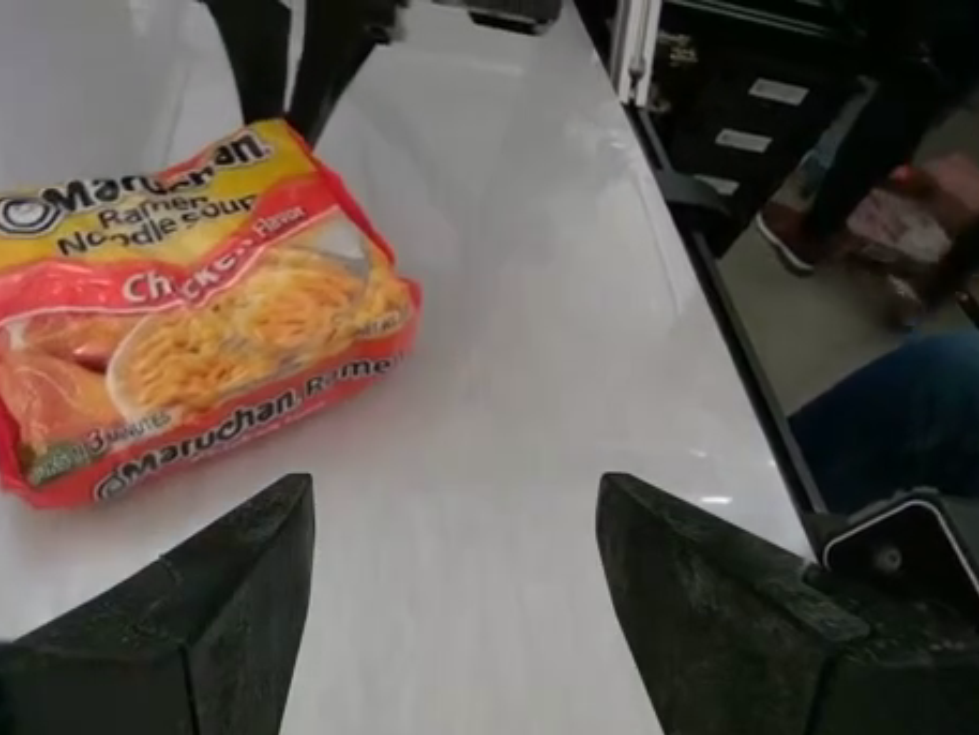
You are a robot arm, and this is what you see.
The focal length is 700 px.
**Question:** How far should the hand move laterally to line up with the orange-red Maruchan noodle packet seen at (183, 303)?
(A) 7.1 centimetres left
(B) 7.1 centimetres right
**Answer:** (A)

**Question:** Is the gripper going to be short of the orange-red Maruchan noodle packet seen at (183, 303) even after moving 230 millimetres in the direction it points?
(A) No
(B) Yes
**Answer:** (A)

